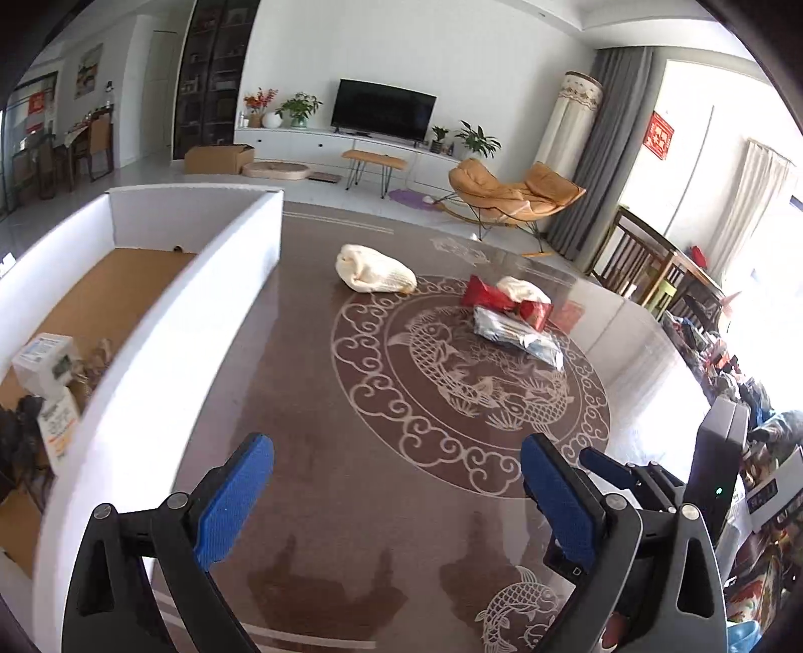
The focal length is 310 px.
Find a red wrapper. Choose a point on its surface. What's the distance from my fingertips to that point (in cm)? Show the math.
Where the fingertips would meet: pixel (392, 429), depth ≈ 13.1 cm
Red wrapper: pixel (483, 296), depth ≈ 38.0 cm
Ahead = object depth - fingertip depth = 38.0 - 13.1 = 24.9 cm
Right of the fingertips ≈ 11.5 cm
Down from the fingertips ≈ -10.2 cm
Straight-line distance = √(ahead² + right² + down²) = √(24.9² + 11.5² + (-10.2)²) = 29.3 cm
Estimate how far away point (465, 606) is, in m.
0.150
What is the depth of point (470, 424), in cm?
26.4
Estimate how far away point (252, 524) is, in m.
0.162
